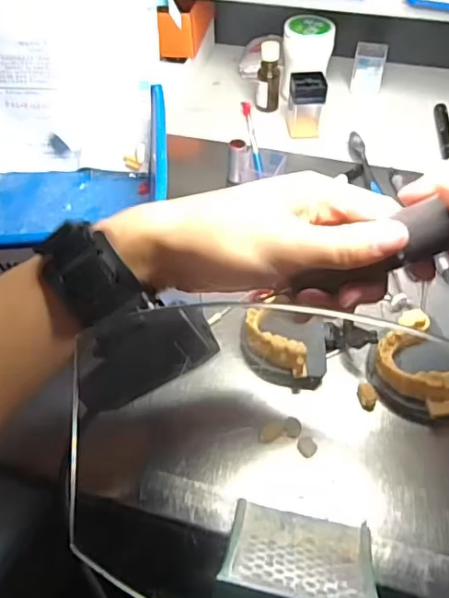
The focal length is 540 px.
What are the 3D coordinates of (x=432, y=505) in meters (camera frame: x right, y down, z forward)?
(0.124, 0.122, 0.341)

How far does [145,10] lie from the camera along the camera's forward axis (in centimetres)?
40.8

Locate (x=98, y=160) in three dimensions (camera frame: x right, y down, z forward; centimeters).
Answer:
(-10.9, -12.0, 45.5)

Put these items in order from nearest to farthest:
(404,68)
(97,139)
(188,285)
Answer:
(188,285) < (97,139) < (404,68)

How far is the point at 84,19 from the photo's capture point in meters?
0.408

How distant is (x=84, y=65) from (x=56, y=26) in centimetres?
3.6

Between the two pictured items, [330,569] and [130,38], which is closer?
[330,569]

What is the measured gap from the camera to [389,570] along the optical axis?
319mm

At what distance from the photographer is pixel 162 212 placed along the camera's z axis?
25.7 cm

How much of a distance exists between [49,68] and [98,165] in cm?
8.7

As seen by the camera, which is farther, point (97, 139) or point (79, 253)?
point (97, 139)

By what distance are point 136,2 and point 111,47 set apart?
4.0 centimetres

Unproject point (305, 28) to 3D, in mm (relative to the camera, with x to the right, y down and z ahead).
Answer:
(87, -290, 554)

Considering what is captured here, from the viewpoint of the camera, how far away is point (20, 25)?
0.403 metres

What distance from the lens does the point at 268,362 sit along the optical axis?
0.379 m

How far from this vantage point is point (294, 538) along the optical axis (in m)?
0.316

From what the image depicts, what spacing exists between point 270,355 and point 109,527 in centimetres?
17.2

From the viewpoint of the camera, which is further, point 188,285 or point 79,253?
point 188,285

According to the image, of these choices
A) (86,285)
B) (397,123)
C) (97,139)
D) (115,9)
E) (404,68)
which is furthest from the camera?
(404,68)

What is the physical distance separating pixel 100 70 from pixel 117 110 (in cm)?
3.5

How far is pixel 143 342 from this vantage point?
276mm

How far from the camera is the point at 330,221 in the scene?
275mm

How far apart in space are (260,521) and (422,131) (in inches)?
16.86
